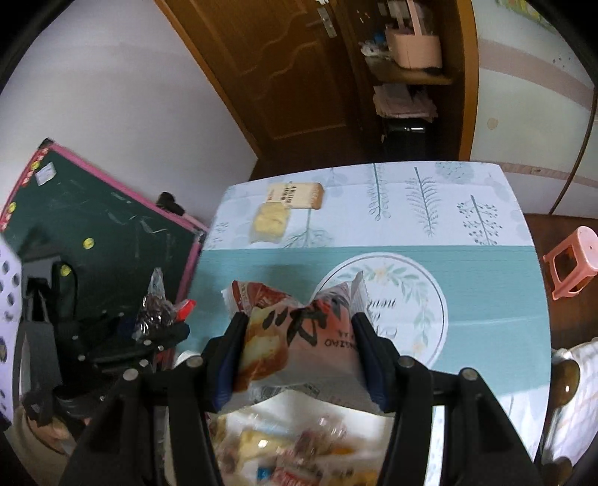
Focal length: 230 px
Distance from the spot at pixel (236,165) to the wooden door at (292,74) (millimeters)? Not visible? Then just say "none". Answer: 699
